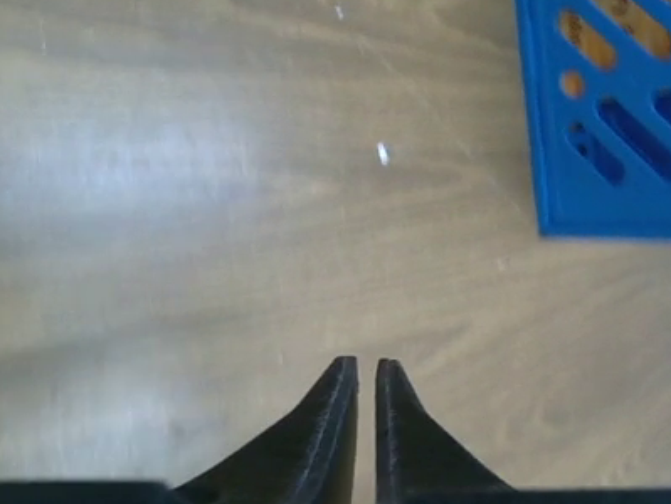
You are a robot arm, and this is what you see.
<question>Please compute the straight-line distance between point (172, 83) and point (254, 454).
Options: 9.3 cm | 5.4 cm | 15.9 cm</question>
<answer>15.9 cm</answer>
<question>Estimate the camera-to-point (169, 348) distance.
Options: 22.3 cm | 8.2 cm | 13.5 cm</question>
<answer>22.3 cm</answer>
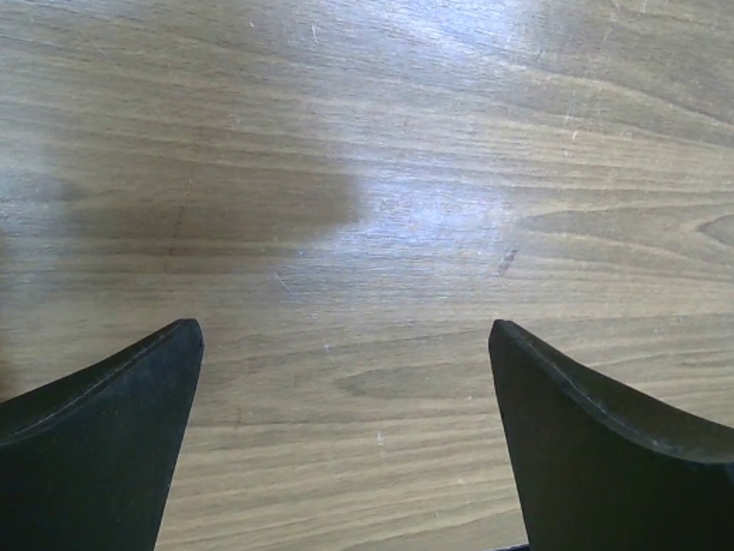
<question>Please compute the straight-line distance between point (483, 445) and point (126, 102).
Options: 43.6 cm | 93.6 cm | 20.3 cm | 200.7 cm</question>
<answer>20.3 cm</answer>
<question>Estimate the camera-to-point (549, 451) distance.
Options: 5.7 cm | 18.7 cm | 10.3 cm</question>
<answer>10.3 cm</answer>
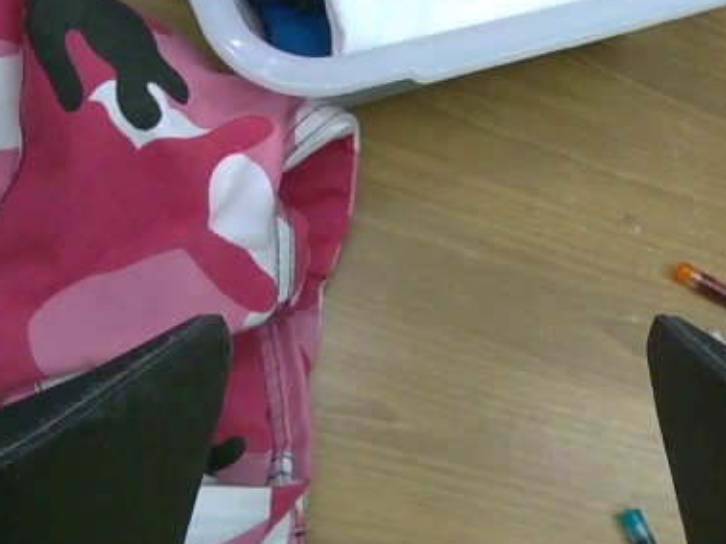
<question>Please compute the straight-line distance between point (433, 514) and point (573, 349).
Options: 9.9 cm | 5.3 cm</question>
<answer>9.9 cm</answer>
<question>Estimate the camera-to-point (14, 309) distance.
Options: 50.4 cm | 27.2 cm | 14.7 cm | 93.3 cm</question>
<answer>27.2 cm</answer>
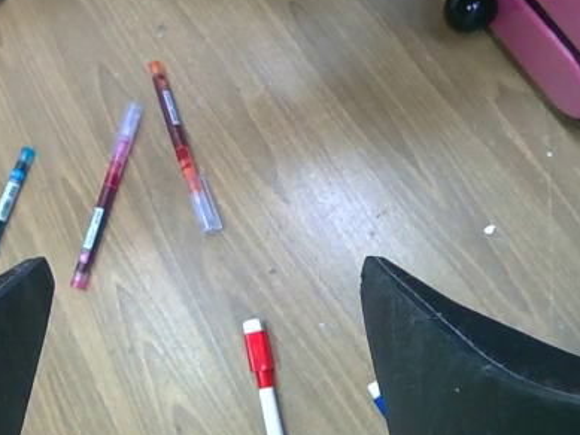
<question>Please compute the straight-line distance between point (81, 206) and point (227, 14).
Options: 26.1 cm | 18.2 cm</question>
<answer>18.2 cm</answer>
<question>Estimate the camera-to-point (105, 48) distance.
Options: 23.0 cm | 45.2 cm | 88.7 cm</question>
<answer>45.2 cm</answer>
